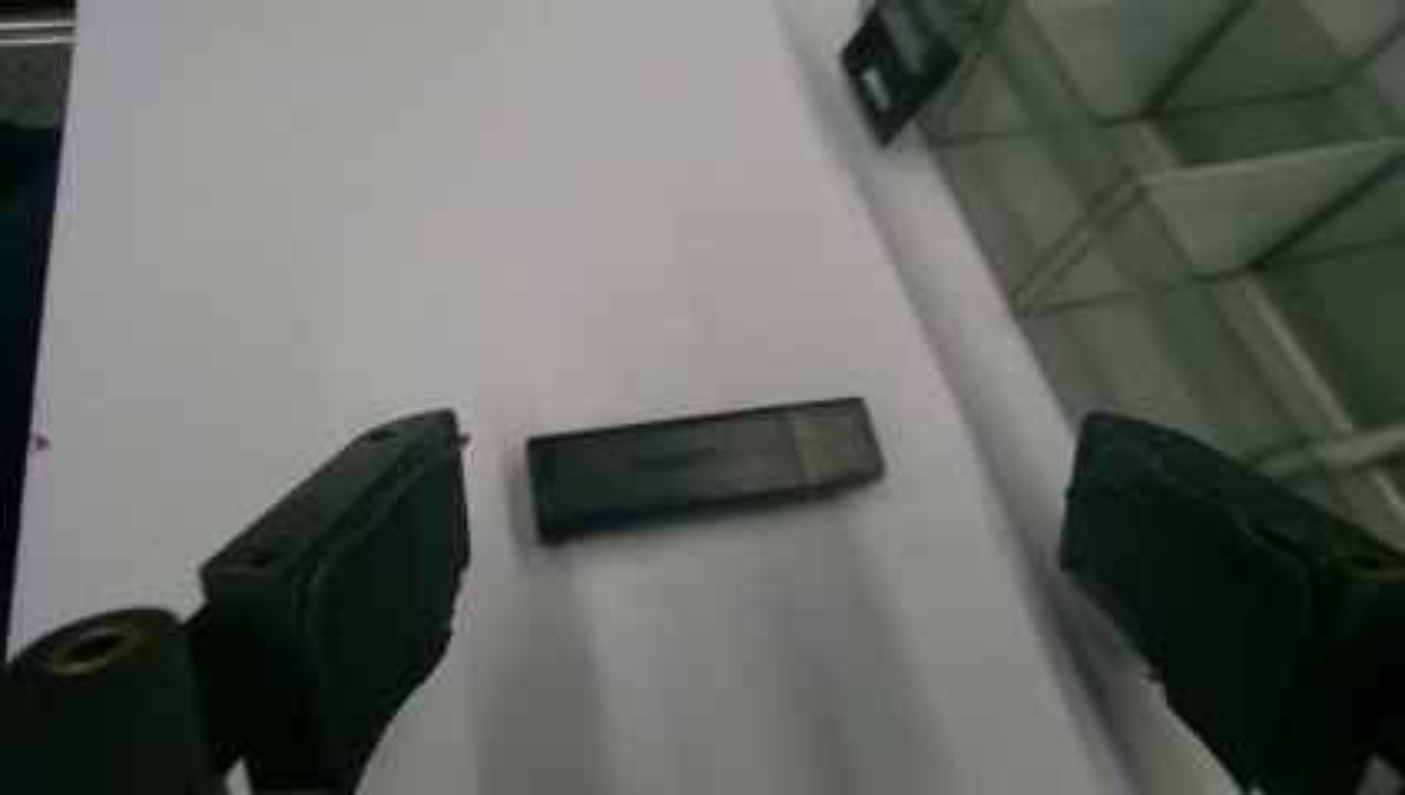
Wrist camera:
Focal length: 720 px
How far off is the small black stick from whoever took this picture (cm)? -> about 12.1 centimeters
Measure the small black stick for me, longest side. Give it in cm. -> about 6.0 centimeters
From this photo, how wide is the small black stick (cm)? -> about 1.5 centimeters
